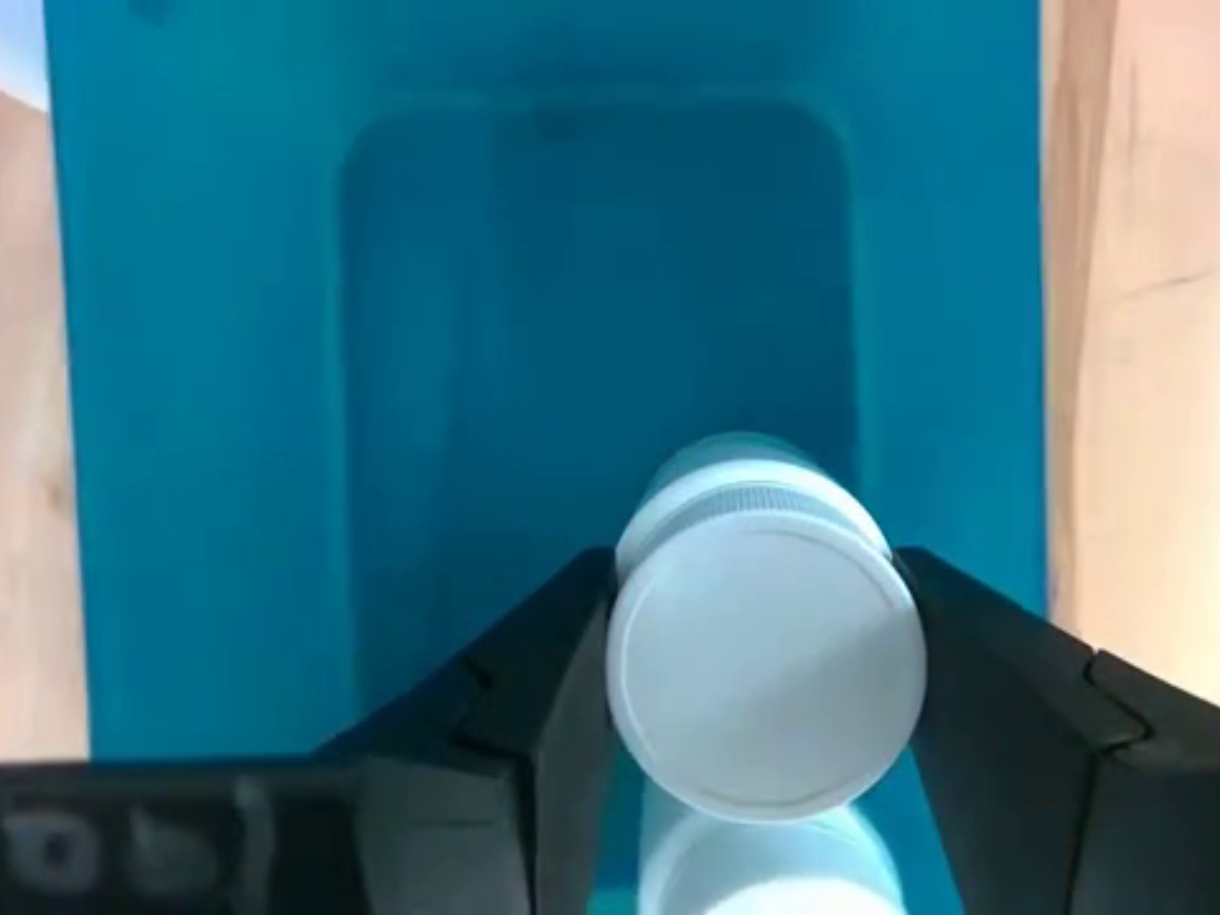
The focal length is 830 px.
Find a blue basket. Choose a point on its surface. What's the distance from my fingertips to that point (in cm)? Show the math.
Where the fingertips would meet: pixel (775, 596), depth ≈ 10.9 cm
Blue basket: pixel (496, 242), depth ≈ 17.0 cm
Forward = object depth − fingertip depth = 17.0 − 10.9 = 6.1 cm
Right of the fingertips ≈ -5.1 cm
Down from the fingertips ≈ -6.2 cm
Distance = √(forward² + right² + down²) = √(6.1² + (-5.1)² + (-6.2)²) = 10.1 cm
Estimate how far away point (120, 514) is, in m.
0.164
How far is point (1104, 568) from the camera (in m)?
0.176
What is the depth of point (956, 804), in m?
0.083
